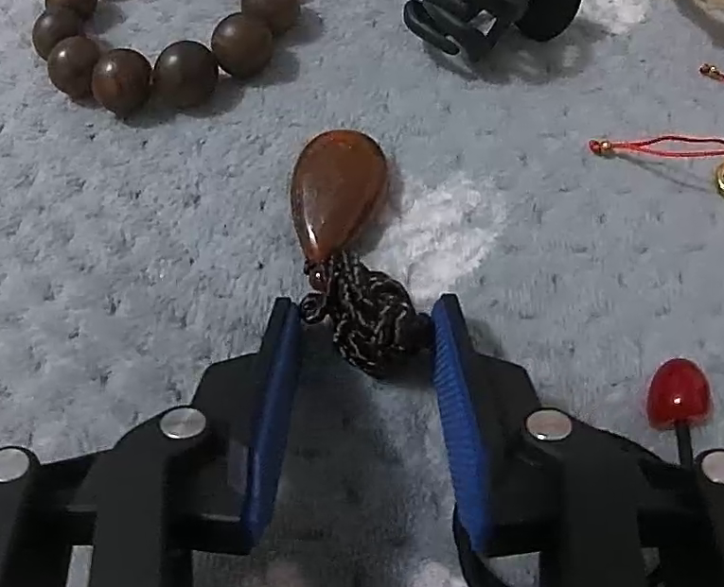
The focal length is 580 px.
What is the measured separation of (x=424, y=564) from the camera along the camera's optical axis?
106 millimetres

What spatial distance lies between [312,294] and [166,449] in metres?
0.060

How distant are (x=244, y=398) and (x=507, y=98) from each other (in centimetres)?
11.8

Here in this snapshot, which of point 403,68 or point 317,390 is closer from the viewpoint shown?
point 317,390

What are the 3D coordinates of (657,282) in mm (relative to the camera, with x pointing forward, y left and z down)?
(134, -74, 0)

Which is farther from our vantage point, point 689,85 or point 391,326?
point 689,85

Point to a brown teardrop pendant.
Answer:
(337, 190)

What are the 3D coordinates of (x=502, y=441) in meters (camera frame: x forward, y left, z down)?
(0.080, -0.019, 0.022)

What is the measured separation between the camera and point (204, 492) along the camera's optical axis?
2.83 inches

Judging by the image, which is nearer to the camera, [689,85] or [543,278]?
[543,278]

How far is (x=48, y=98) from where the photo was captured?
0.517 feet

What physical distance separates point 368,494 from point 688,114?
14.3cm

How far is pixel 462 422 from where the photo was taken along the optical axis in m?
0.086

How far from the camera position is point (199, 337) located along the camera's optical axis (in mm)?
127

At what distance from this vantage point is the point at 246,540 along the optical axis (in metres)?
0.068

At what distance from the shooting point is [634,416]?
120 mm

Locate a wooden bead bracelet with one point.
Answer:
(166, 13)

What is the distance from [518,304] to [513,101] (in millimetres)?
64

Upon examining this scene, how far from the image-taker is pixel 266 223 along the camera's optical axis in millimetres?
141
